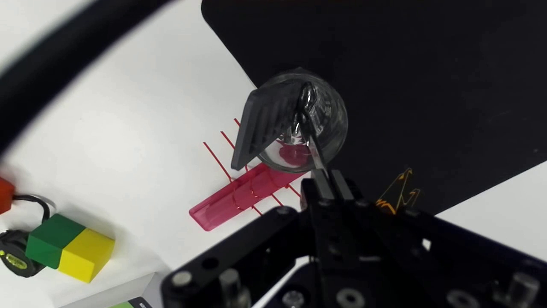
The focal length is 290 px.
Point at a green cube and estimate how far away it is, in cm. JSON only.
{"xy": [50, 238], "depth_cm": 41.7}
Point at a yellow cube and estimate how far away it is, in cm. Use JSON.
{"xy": [86, 253], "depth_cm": 42.2}
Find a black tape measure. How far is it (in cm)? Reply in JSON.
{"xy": [22, 265], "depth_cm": 45.7}
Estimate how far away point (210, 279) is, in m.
0.084
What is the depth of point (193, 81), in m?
0.341
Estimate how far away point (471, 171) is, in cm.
34.5
